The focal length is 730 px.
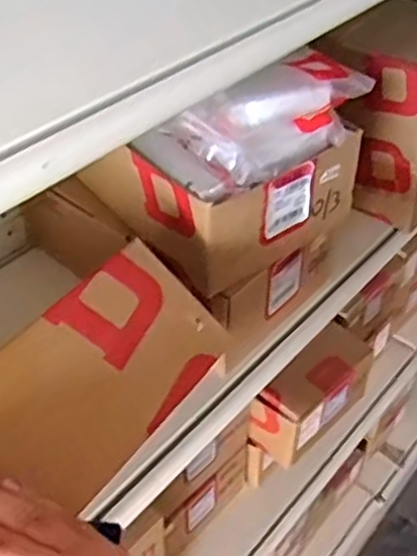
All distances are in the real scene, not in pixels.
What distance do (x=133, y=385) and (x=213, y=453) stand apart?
477 millimetres

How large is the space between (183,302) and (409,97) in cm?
33.4

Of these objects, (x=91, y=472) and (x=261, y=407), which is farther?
(x=261, y=407)

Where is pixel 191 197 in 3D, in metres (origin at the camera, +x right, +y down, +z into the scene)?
(-0.012, -0.057, 0.513)

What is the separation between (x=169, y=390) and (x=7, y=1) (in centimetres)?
62.3

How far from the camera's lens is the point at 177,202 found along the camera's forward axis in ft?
1.744

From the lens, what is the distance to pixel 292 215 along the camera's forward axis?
57.2 centimetres

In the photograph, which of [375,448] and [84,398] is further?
[375,448]

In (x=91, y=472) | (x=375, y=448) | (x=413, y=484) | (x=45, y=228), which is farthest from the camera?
(x=413, y=484)

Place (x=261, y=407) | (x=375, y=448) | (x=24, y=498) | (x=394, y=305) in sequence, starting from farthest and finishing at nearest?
(x=375, y=448), (x=394, y=305), (x=261, y=407), (x=24, y=498)

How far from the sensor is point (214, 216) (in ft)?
1.679

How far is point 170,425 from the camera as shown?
61.2 cm

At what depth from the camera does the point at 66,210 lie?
2.153 ft

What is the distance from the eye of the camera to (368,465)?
155.1 centimetres

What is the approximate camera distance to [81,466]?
42.0 centimetres

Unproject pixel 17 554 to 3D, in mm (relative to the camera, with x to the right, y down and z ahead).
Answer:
(-84, 123, 349)

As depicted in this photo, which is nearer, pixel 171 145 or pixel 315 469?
pixel 171 145

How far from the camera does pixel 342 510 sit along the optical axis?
1537 mm

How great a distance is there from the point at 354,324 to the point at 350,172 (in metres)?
0.475

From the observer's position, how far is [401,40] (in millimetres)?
707

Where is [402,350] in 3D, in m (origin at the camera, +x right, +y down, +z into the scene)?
(0.324, 0.122, 1.208)

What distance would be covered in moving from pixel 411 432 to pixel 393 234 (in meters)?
0.977

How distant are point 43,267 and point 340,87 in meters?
0.346
